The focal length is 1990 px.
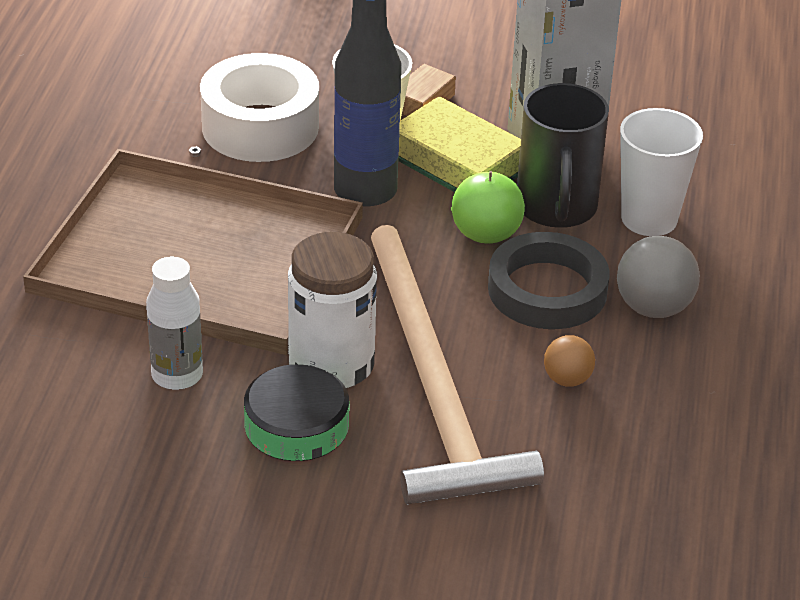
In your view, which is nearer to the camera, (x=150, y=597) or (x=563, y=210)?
(x=150, y=597)

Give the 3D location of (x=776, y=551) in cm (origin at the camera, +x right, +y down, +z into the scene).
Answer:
(29.1, 19.4, 153.4)

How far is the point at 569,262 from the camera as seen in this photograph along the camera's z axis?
178.5 centimetres

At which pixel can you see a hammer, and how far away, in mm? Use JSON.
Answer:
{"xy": [443, 399], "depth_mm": 1617}

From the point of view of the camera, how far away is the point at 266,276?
1.764 metres

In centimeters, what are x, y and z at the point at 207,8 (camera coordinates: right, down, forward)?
(-20.4, -30.8, 210.2)

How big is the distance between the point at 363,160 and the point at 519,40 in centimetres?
19.3

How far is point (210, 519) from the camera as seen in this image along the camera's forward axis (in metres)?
1.543

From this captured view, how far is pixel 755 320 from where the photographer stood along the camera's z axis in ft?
5.714

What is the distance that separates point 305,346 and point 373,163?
25.6cm

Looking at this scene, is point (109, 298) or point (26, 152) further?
point (26, 152)

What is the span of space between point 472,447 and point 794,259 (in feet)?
1.344

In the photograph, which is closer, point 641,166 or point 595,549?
point 595,549

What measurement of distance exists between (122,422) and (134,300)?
15.0 centimetres

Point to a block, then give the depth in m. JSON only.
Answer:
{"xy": [427, 88], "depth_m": 1.958}

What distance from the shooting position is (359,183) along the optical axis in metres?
1.833

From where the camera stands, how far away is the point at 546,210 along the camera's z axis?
182.4cm

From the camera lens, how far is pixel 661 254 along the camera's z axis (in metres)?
1.697

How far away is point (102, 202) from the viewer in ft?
6.031
